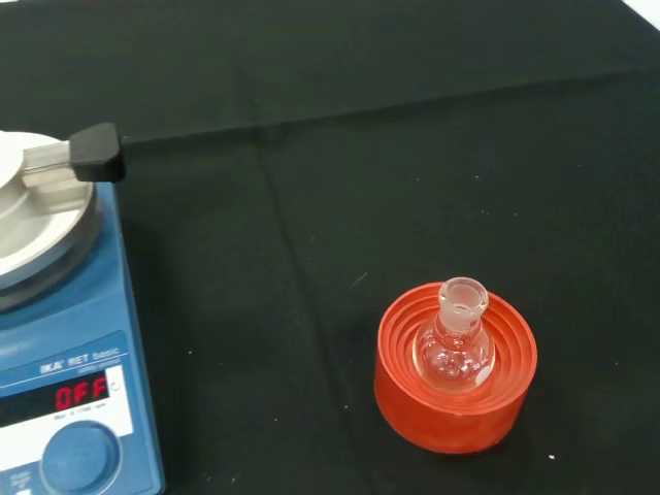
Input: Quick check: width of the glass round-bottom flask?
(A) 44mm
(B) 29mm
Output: (A) 44mm
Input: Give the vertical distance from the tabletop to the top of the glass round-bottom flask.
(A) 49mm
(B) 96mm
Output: (B) 96mm
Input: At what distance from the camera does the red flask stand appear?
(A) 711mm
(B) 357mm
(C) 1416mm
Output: (B) 357mm
